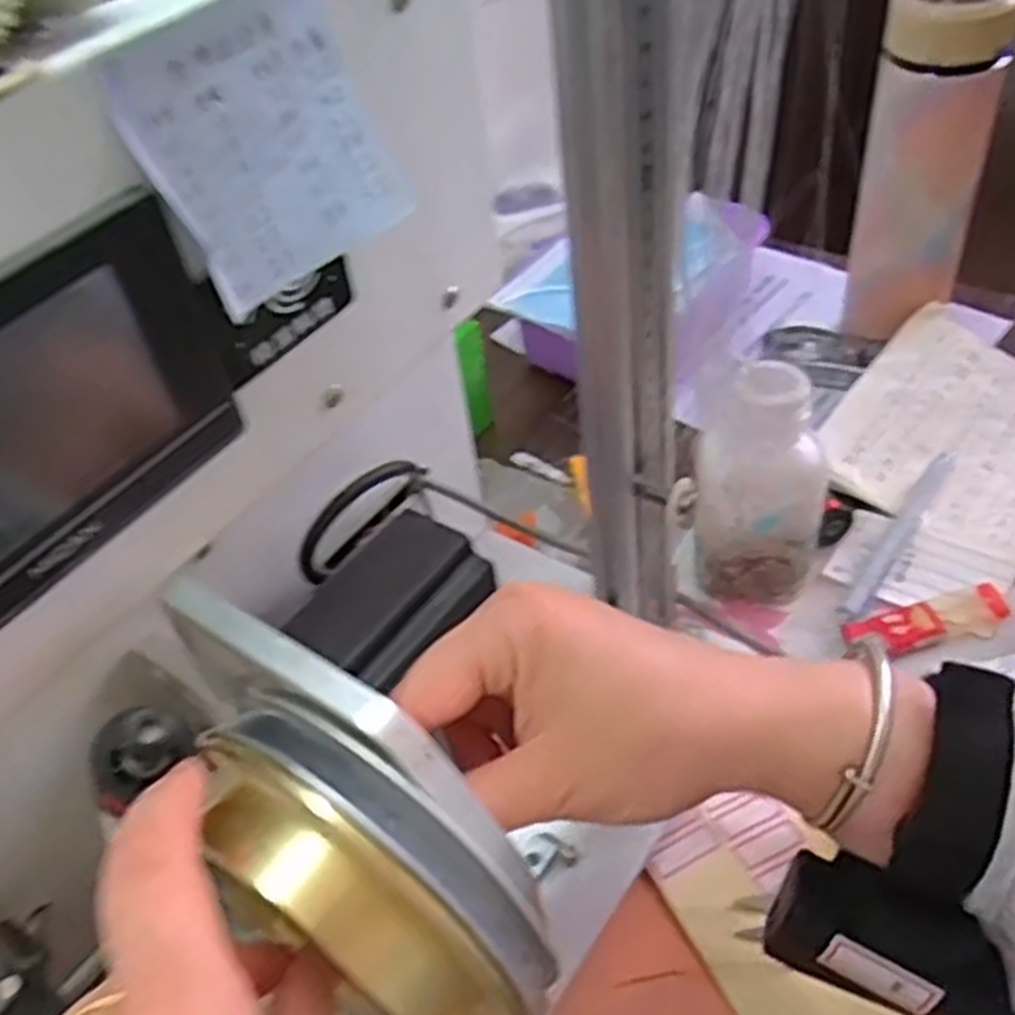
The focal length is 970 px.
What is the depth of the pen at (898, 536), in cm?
53.0
